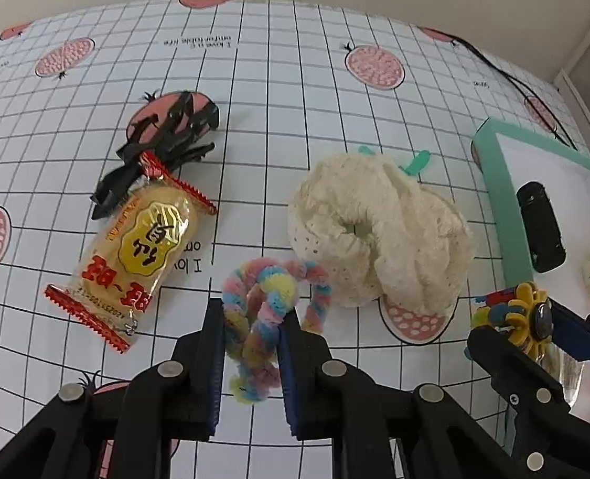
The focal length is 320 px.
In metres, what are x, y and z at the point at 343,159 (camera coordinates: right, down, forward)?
(0.031, -0.049, 0.195)

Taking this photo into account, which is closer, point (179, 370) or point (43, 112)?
point (179, 370)

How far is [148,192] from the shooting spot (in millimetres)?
160

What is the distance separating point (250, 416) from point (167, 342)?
0.210ft

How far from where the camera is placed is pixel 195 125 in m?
0.200

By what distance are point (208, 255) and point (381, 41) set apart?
11.63 inches

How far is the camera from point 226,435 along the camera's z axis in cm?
15.4

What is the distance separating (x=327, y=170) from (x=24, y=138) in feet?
0.835

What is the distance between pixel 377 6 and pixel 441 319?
40.0 cm

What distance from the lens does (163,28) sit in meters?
0.263

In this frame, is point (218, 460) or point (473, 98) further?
point (473, 98)

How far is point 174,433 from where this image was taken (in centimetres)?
6.4

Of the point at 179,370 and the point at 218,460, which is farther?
the point at 218,460

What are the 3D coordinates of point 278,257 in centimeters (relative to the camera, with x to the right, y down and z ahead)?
(-1.0, 1.1, 19.7)

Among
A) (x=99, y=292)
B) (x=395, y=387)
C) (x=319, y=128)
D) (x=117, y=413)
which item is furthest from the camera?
(x=319, y=128)

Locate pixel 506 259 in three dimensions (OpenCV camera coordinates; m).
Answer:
(0.168, 0.017, 0.215)

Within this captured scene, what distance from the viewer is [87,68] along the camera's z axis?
23.1 cm

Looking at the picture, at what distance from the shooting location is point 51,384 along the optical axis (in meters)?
0.143

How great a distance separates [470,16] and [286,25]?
10.96 inches

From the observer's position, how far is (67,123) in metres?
0.207

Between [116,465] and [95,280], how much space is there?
0.119 m

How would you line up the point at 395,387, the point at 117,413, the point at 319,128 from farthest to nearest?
the point at 319,128 → the point at 395,387 → the point at 117,413

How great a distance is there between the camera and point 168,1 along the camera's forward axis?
0.926ft
